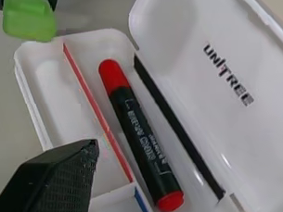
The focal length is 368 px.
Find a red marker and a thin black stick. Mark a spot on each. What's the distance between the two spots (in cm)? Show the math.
Red marker: pixel (140, 133), depth ≈ 24.2 cm
Thin black stick: pixel (178, 128), depth ≈ 26.2 cm
Offset in the image plane ≈ 2.4 cm
Depth offset = 26.2 - 24.2 = 2.0 cm
Total distance = √(offset in the image plane² + depth offset²) = √(2.4² + 2.0²) = 3.1 cm
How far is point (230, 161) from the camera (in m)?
0.244
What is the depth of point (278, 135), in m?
0.218
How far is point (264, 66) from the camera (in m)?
0.222
